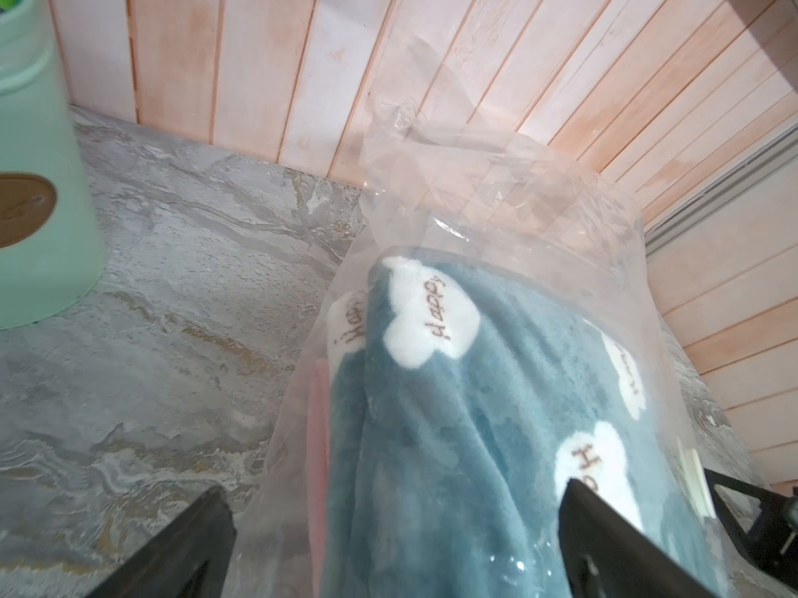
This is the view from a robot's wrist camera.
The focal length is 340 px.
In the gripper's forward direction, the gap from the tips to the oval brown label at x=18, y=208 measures 95 mm.
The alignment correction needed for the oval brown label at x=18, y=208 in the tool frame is 176 mm to the left and 55 mm up.
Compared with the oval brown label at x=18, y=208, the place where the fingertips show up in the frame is lower.
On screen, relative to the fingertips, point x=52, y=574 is lower.
